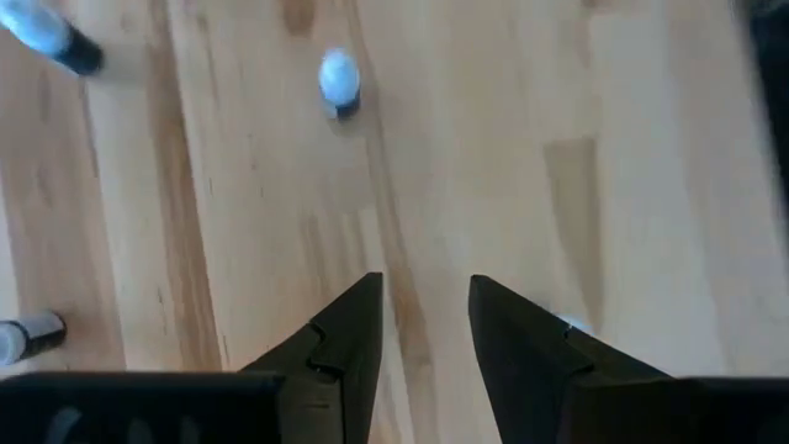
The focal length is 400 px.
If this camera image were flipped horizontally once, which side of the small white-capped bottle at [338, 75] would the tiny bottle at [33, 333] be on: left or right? Right.
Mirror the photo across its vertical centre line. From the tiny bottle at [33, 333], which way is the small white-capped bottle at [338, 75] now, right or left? Left.
